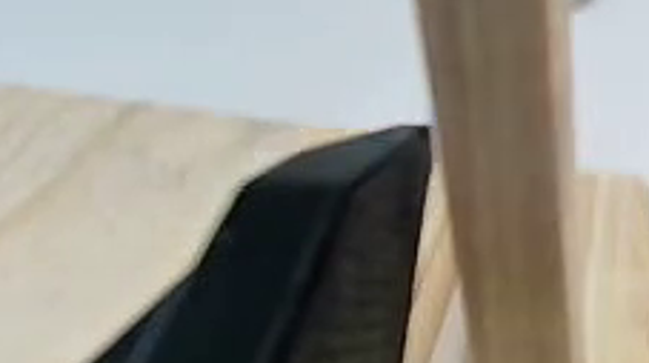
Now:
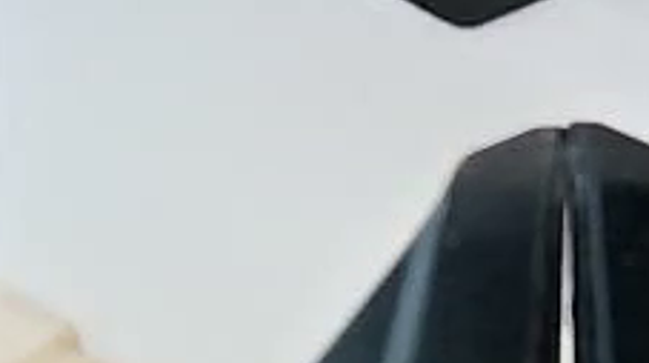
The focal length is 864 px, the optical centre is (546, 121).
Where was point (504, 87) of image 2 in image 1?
out of view
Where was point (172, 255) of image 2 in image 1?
[55, 45]
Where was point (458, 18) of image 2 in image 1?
out of view
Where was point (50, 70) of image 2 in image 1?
out of view
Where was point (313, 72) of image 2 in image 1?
out of view
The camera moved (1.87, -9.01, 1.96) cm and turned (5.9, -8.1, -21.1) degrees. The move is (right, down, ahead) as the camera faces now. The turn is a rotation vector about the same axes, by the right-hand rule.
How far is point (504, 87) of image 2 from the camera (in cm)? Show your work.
Same point in image 1: out of view, so can't triangulate
Depth ≈ 47.6 cm
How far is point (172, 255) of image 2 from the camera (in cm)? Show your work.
Same point in image 1: (55, 45)
Lens distortion: small
Without the rotation = (55, 45) rotated by (-5.9, 8.1, 21.1) degrees = (247, -3)
Disparity in y = -3 − 255 = -258 px
Pixels from centre = -3 − 121 = -124 px
Depth = (focal length × move down − pixels from centre × move ahead) / disparity = (864 × (-9.01) − (-124) × 1.96) / (-258) = (-7784.64 − (-243.04)) / (-258) = -7541.6 / (-258) = 29.2 cm
